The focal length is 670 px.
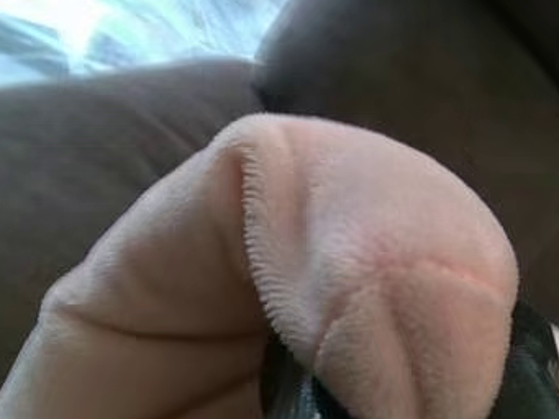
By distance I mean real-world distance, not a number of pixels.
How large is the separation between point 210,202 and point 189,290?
0.01 metres

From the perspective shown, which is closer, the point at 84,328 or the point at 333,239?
the point at 333,239

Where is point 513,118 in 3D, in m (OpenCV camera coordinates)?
(0.174, -0.068, 0.484)

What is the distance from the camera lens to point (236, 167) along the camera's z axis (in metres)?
0.08

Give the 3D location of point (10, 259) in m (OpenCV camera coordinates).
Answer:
(-0.117, 0.023, 0.306)

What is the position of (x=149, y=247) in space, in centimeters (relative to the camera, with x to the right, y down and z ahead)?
(-1.7, 0.5, 8.9)

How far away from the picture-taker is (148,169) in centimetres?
41.5

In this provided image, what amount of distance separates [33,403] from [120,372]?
1.3 cm

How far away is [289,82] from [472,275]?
0.49m

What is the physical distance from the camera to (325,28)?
528 millimetres

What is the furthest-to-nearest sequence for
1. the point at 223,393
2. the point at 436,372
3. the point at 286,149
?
1. the point at 223,393
2. the point at 286,149
3. the point at 436,372

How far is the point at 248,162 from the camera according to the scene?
0.08 metres

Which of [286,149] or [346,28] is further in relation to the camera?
[346,28]

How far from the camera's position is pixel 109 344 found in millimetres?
96

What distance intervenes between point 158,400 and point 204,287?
0.076ft

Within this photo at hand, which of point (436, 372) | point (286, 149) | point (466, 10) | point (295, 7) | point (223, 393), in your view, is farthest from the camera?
point (295, 7)

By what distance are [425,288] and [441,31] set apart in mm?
468

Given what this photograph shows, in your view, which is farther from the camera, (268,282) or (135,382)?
(135,382)

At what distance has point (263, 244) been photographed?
2.83 inches

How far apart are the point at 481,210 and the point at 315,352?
30 millimetres

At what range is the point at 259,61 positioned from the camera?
0.59 meters

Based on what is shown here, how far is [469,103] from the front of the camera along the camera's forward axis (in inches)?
19.14

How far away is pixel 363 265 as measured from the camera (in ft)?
0.20
